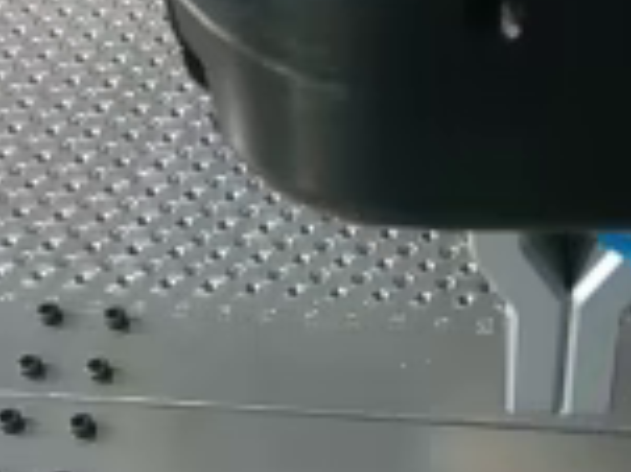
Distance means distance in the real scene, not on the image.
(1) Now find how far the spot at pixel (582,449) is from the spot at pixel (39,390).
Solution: Just about 23.6 cm.
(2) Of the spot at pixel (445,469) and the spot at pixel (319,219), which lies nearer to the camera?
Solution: The spot at pixel (445,469) is closer.
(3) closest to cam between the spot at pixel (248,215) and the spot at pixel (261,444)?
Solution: That would be the spot at pixel (261,444).
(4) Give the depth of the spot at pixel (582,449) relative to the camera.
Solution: Somewhere near 52.0 cm.
